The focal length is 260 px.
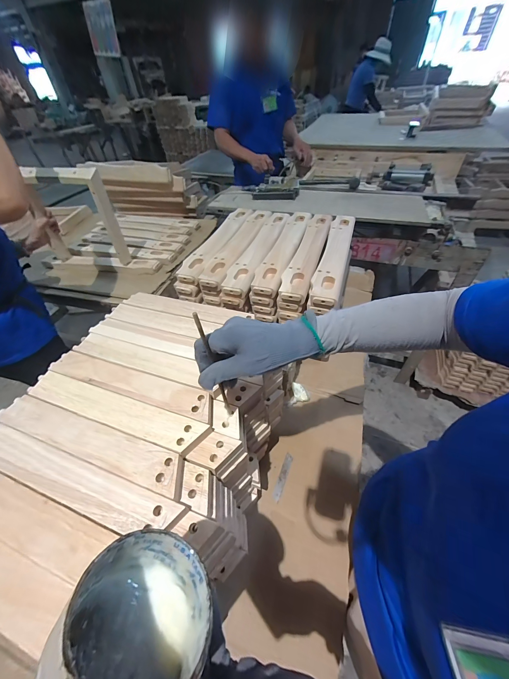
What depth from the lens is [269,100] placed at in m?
1.508

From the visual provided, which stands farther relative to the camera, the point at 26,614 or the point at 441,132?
the point at 441,132

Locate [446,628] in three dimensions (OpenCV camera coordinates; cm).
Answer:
(12.7, 19.0, 16.9)

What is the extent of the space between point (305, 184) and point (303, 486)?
1.325m

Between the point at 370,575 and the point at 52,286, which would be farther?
the point at 52,286

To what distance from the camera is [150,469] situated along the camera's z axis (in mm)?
300

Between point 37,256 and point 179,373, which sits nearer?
point 179,373

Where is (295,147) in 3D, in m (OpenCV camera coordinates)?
(0.265, -1.234, 1.643)

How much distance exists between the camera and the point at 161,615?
6.91 inches

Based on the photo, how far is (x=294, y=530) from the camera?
0.492 meters

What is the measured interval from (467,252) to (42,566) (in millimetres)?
1324

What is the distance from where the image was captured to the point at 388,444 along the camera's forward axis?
4.284ft

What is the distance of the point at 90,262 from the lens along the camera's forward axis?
3.458 ft

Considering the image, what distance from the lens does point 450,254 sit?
97.5 centimetres

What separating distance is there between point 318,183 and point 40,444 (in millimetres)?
1458

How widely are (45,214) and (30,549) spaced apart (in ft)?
3.744

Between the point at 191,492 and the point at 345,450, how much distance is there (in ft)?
1.335

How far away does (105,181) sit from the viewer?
4.409 feet

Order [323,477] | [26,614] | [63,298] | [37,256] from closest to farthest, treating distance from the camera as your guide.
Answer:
[26,614]
[323,477]
[63,298]
[37,256]

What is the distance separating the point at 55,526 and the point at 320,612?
425 millimetres

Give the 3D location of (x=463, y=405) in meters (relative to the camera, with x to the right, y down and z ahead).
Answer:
(1.109, 0.351, 1.361)

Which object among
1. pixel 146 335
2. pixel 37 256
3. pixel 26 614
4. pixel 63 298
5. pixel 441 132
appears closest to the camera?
pixel 26 614

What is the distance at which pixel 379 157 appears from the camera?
162.1 cm
